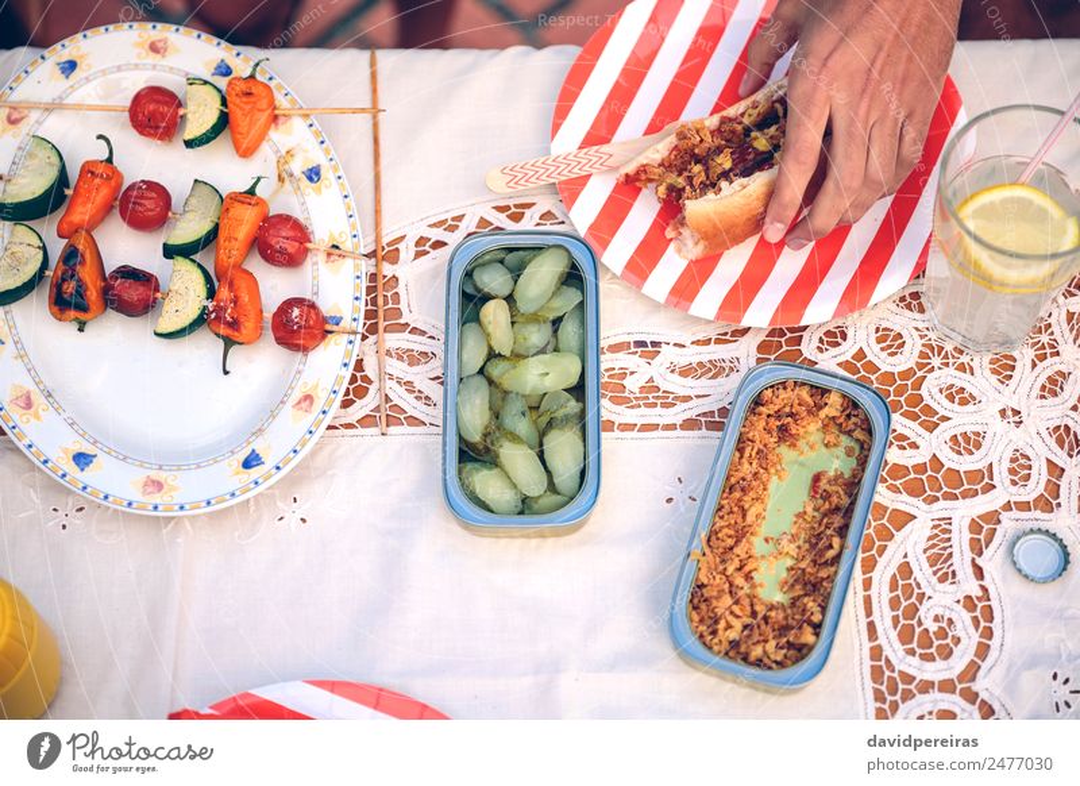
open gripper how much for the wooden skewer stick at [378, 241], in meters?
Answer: ~0.003 m
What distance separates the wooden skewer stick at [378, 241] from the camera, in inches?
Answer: ~37.0 in
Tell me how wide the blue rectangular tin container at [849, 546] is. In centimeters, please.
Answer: ~8.6 cm
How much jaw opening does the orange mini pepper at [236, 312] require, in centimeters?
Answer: ~3.0 cm
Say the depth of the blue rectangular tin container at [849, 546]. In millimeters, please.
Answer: ~830 mm
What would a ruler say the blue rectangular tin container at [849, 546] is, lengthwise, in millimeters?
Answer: ~169 mm
